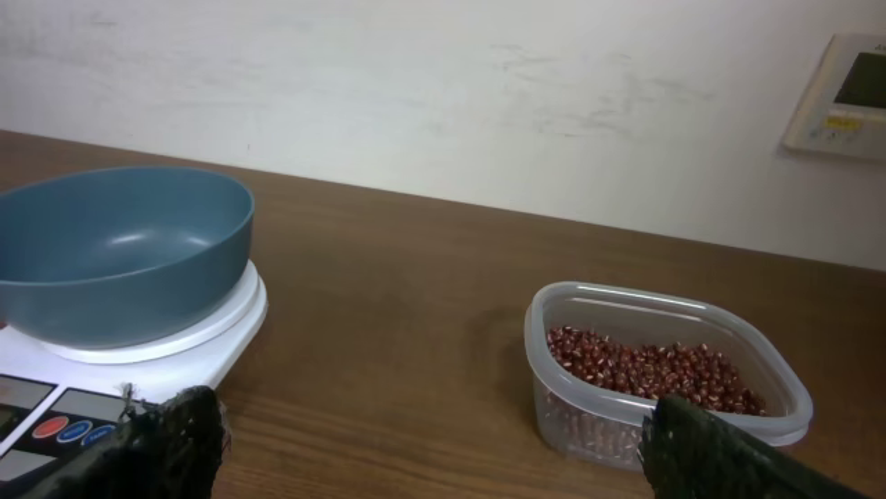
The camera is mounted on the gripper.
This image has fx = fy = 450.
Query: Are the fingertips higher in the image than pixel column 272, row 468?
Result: yes
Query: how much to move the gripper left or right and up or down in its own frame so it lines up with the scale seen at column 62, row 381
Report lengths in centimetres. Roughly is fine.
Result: left: 23 centimetres / down: 11 centimetres
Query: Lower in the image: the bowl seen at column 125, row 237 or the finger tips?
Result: the finger tips
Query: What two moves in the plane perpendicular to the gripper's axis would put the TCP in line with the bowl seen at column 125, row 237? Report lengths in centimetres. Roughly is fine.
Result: left: 25 centimetres / down: 7 centimetres
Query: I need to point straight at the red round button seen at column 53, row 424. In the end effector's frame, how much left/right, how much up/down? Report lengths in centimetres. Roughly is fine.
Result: left: 22 centimetres / down: 12 centimetres
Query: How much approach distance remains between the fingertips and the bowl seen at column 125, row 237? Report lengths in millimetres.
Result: approx. 255 millimetres
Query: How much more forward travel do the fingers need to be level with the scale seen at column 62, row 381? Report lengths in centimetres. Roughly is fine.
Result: approx. 14 centimetres
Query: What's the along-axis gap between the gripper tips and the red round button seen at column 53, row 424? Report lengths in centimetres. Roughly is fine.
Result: approx. 11 centimetres
